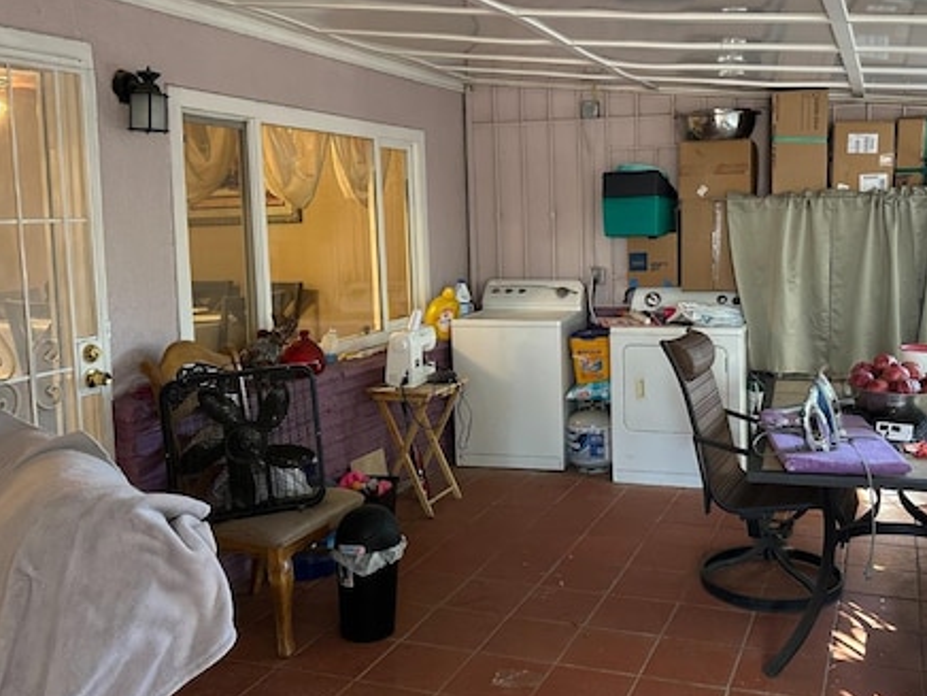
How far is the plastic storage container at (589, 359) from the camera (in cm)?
550.4
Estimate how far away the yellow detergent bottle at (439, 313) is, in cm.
563.3
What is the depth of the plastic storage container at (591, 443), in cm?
548.0
